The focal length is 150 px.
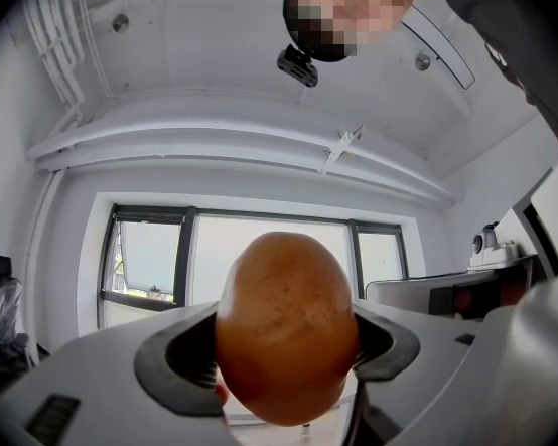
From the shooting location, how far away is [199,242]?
50.57 inches

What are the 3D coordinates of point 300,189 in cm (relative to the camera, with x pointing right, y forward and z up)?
(18.5, 127.7, 28.6)

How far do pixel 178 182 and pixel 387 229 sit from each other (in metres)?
2.33

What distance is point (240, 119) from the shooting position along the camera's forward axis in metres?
0.74

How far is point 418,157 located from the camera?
4.279 feet

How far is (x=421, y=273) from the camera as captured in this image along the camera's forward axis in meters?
1.41

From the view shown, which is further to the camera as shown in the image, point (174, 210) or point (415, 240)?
point (415, 240)

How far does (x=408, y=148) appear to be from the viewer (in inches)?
56.88

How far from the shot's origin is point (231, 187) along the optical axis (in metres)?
1.14

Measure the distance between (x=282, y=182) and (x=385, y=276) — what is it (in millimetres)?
1650

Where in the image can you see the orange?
[284, 326]

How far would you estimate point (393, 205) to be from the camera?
5.011ft

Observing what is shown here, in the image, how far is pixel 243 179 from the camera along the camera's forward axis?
1187 mm

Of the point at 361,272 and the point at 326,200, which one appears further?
the point at 361,272

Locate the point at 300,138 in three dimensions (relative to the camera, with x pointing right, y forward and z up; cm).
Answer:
(13.2, 86.5, 52.4)

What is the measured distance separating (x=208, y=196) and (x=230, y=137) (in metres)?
0.47

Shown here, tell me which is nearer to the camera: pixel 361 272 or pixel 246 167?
pixel 246 167

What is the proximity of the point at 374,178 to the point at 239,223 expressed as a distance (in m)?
1.32
